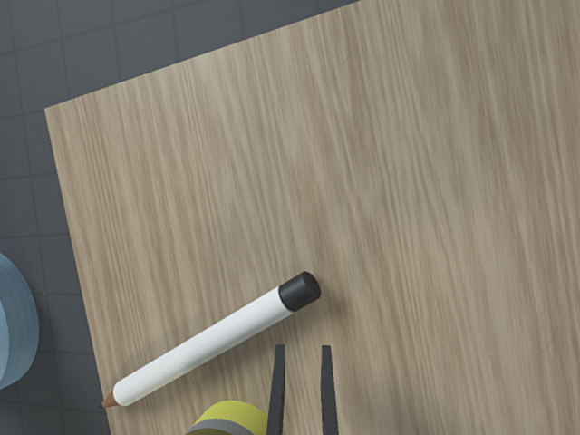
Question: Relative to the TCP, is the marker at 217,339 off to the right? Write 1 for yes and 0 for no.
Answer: 0

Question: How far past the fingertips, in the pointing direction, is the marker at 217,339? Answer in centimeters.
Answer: 2.1 centimeters

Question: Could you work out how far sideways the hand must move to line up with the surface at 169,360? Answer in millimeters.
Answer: 64 millimeters left

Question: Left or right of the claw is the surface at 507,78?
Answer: Right

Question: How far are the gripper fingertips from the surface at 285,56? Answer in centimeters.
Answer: 12.8 centimeters

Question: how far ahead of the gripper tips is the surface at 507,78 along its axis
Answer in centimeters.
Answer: 3.3 centimeters

